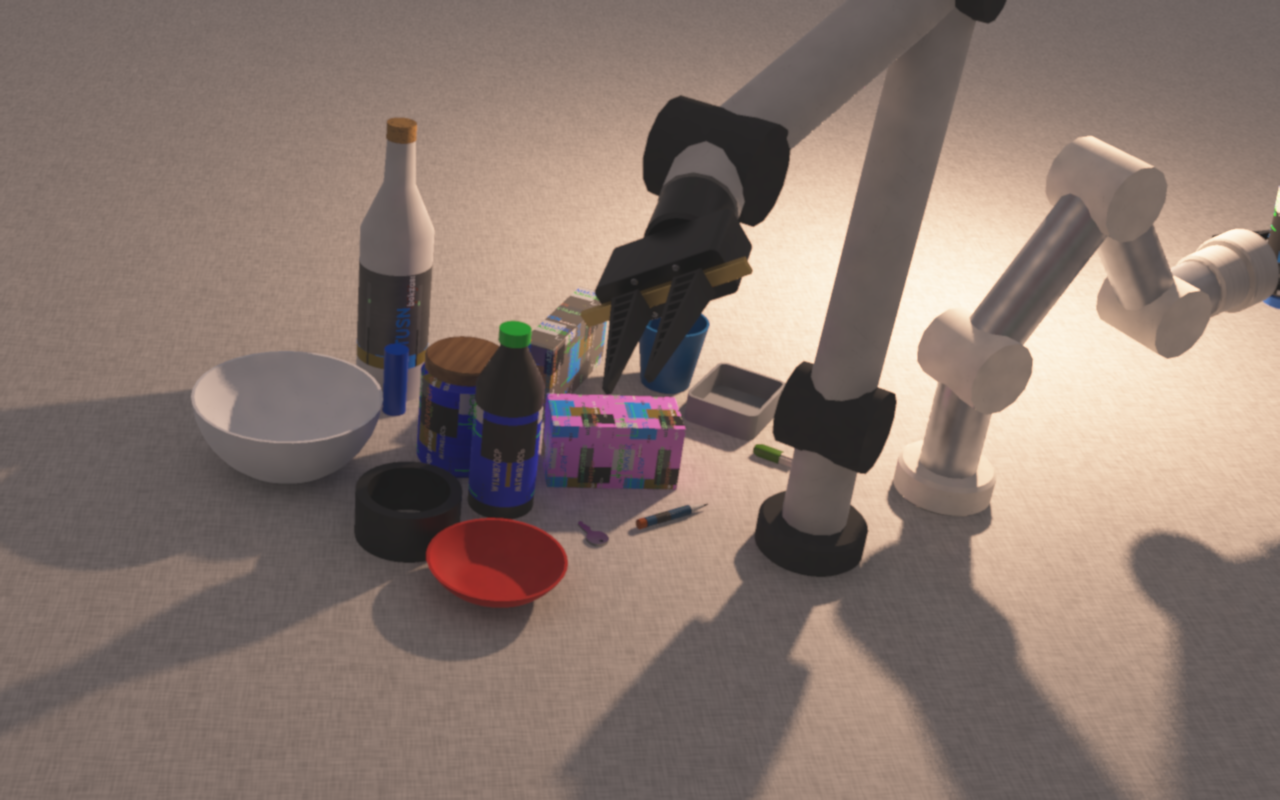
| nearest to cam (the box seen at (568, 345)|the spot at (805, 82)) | the spot at (805, 82) |
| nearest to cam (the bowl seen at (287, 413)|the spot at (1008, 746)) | the spot at (1008, 746) |
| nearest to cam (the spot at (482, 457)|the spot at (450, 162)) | the spot at (482, 457) |
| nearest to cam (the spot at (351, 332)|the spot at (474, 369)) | the spot at (474, 369) |
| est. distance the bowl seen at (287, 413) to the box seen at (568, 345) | 0.3 m |
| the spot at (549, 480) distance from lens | 1.5 m |
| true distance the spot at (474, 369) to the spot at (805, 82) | 0.5 m |
